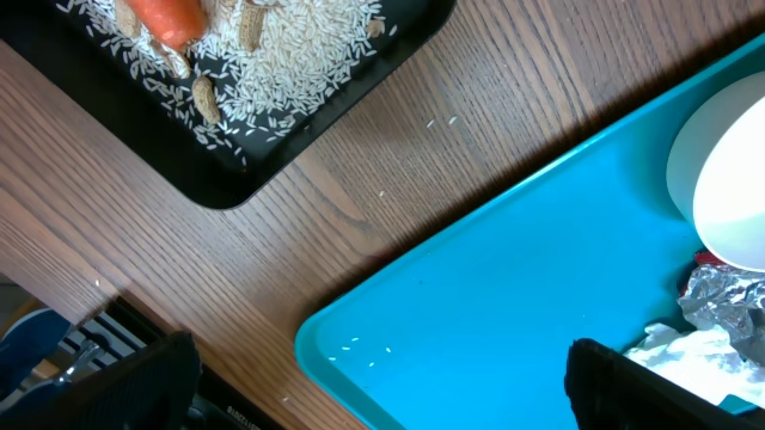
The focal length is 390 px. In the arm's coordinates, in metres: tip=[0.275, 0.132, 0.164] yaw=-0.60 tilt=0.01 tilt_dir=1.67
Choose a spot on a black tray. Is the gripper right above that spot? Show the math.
Black tray: pixel (43, 34)
Spot straight below the gripper: (384, 151)
Error right in the picture ≈ -0.194 m
Error up in the picture ≈ 0.067 m
Picture right, in the arm's axes = (cos(yaw), sin(yaw)) = (cos(-0.60), sin(-0.60)) = (0.825, -0.565)
Picture up, in the arm's axes = (-sin(yaw), cos(yaw)) = (0.565, 0.825)
Move = error right * picture right + error up * picture up = -0.194 * (0.825, -0.565) + 0.067 * (0.565, 0.825) = (-0.122, 0.165) m
Target = tip + move = (0.275, 0.132) + (-0.122, 0.165) = (0.153, 0.297) m
Distance to move = sqrt((-0.122)^2 + 0.165^2) = 0.205 m
Lined up (within 0.02 m)? 0.205 >= 0.02, so no
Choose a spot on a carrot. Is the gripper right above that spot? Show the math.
Carrot: pixel (171, 18)
Spot straight below the gripper: (384, 151)
Error right in the picture ≈ -0.104 m
Error up in the picture ≈ 0.076 m
Picture right, in the arm's axes = (cos(yaw), sin(yaw)) = (cos(-0.60), sin(-0.60)) = (0.825, -0.565)
Picture up, in the arm's axes = (-sin(yaw), cos(yaw)) = (0.565, 0.825)
Move = error right * picture right + error up * picture up = -0.104 * (0.825, -0.565) + 0.076 * (0.565, 0.825) = (-0.043, 0.121) m
Target = tip + move = (0.275, 0.132) + (-0.043, 0.121) = (0.232, 0.253) m
Distance to move = sqrt((-0.043)^2 + 0.121^2) = 0.128 m
Lined up (within 0.02 m)? 0.128 >= 0.02, so no
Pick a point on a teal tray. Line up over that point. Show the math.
Teal tray: pixel (556, 269)
Spot straight below the gripper: (384, 151)
Error right in the picture ≈ 0.127 m
Error up in the picture ≈ -0.085 m
Picture right, in the arm's axes = (cos(yaw), sin(yaw)) = (cos(-0.60), sin(-0.60)) = (0.825, -0.565)
Picture up, in the arm's axes = (-sin(yaw), cos(yaw)) = (0.565, 0.825)
Move = error right * picture right + error up * picture up = 0.127 * (0.825, -0.565) + (-0.085) * (0.565, 0.825) = (0.057, -0.142) m
Target = tip + move = (0.275, 0.132) + (0.057, -0.142) = (0.332, -0.010) m
Distance to move = sqrt(0.057^2 + (-0.142)^2) = 0.153 m
Already lined up (within 0.02 m)? 0.153 >= 0.02, so no
